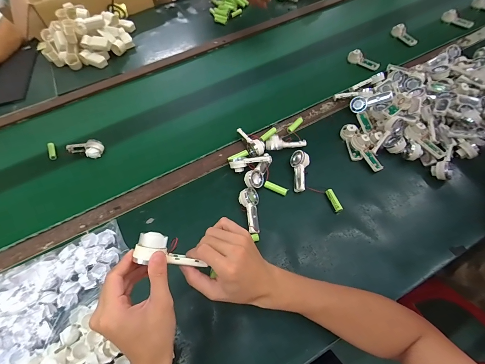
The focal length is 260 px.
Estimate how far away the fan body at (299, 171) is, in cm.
55.3
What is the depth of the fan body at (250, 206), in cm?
51.6
